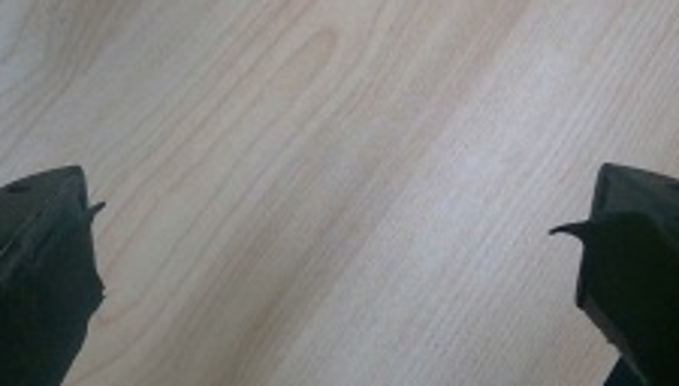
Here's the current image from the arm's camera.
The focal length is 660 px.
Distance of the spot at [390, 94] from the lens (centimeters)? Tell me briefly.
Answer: From the lens, the spot at [390, 94] is about 19.5 centimeters away.
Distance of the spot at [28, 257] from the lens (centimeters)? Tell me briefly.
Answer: From the lens, the spot at [28, 257] is about 7.7 centimeters away.
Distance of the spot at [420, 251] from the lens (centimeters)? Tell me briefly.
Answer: From the lens, the spot at [420, 251] is about 19.1 centimeters away.
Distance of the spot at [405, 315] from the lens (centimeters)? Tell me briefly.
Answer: From the lens, the spot at [405, 315] is about 18.8 centimeters away.
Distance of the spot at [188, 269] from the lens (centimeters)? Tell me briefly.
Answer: From the lens, the spot at [188, 269] is about 17.6 centimeters away.
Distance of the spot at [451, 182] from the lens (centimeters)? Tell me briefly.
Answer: From the lens, the spot at [451, 182] is about 19.5 centimeters away.
